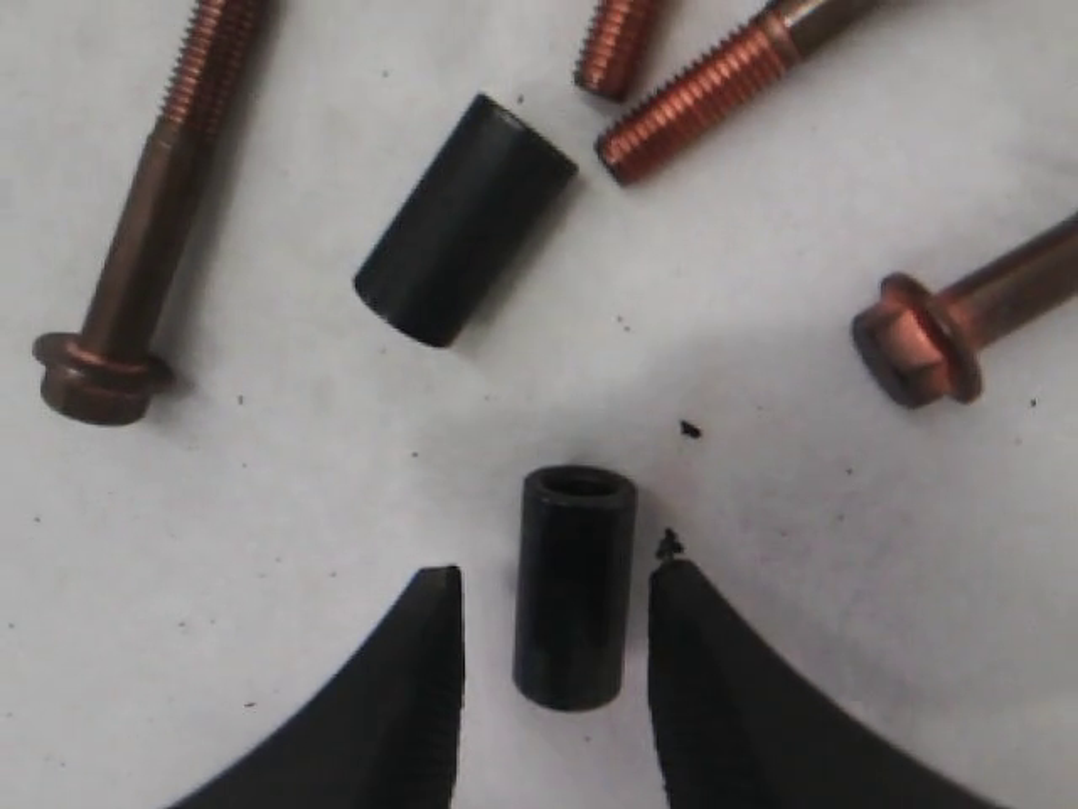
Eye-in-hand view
Please, the length of the short black sleeve seen at (573, 607)? Reply in plain English. Answer: close to 3.7 centimetres
what is distance of the short black sleeve seen at (573, 607) to the camera
Reply in plain English. Answer: 12.5 centimetres or so.
the short black sleeve seen at (573, 607) how wide
Reply in plain English. Answer: Probably around 1.7 centimetres.
